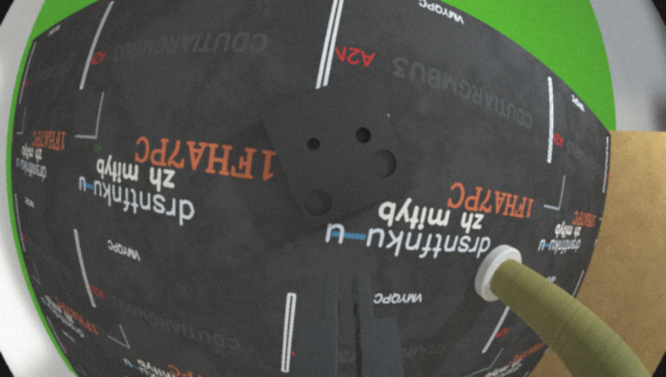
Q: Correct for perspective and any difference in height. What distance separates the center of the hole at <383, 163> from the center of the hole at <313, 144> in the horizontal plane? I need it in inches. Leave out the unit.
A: 2.6
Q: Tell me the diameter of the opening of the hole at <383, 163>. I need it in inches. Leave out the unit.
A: 1.0
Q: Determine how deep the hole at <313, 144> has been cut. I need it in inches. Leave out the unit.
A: 0.8
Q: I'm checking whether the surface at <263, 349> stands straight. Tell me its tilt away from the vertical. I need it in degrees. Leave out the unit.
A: 90
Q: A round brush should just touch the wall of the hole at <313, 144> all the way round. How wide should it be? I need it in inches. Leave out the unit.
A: 0.4
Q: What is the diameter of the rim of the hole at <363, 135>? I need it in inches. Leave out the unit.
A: 0.6
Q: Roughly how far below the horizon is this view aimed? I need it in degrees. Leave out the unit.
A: 80
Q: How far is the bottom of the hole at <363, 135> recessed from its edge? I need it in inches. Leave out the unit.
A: 0.8
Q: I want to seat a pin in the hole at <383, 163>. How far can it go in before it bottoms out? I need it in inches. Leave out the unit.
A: 0.2
